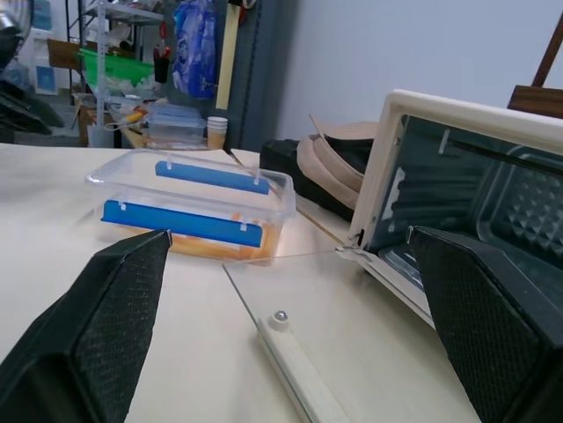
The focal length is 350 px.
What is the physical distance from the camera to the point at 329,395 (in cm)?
20.9

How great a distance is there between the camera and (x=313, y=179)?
504 mm

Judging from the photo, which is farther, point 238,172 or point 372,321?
point 238,172

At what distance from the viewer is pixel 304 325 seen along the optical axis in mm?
288

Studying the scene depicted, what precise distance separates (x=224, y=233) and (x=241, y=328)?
9.2 cm

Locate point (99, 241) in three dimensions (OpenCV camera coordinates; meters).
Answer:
(-0.186, 0.033, 0.366)

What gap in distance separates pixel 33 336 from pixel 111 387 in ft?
0.057

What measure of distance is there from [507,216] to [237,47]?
0.895 m

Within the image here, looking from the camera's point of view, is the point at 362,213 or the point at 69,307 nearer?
the point at 69,307

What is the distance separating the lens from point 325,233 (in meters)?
0.473

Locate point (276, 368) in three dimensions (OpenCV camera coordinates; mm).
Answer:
(0, 107, 235)

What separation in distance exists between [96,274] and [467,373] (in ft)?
0.261

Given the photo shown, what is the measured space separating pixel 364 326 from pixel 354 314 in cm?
1.6

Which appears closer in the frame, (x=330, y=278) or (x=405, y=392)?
(x=405, y=392)

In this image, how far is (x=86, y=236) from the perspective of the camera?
0.370m

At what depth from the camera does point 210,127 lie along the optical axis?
3.897 feet

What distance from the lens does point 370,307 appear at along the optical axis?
0.323 metres

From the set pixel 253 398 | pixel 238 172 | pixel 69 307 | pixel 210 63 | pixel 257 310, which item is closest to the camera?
pixel 69 307

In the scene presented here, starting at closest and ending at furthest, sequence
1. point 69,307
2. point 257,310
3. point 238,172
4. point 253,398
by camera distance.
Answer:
point 69,307 → point 253,398 → point 257,310 → point 238,172

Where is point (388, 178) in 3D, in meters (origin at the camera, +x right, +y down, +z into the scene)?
(0.108, -0.031, 0.335)

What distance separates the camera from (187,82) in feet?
3.910

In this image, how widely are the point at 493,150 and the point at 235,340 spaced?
308mm

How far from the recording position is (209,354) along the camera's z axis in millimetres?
247
